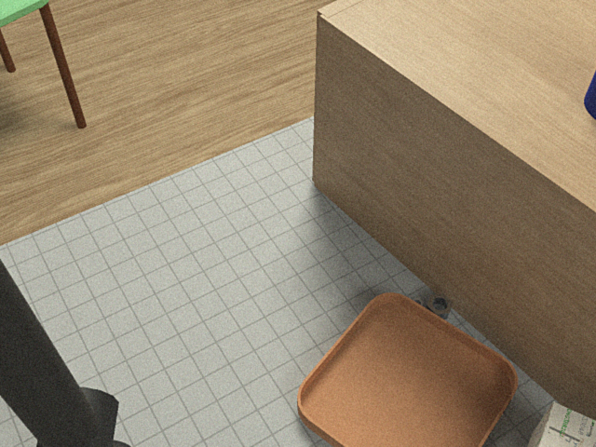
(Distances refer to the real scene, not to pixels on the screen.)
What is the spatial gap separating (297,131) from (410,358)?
1.204 feet

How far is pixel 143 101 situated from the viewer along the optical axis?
2.23 meters

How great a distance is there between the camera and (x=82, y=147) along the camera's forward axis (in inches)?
82.81

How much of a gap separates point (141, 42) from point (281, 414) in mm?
1961

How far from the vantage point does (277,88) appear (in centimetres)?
227.3

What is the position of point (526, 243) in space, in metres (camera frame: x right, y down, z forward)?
(0.207, 0.018, 0.632)

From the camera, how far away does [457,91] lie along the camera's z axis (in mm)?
635

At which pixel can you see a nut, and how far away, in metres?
[442,302], 0.787 metres

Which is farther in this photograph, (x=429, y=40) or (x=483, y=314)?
(x=483, y=314)

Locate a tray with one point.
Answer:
(406, 382)

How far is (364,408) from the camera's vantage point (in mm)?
712

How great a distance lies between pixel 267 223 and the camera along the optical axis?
34.10 inches

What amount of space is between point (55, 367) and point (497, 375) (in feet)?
1.52

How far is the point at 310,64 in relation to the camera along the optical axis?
7.712 ft

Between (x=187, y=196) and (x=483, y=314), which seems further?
(x=187, y=196)

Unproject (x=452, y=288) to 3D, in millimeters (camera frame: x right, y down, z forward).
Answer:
(169, 71, 769)

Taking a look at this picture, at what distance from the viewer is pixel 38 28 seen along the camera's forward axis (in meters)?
2.46

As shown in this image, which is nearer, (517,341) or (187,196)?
(517,341)

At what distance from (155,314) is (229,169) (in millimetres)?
229
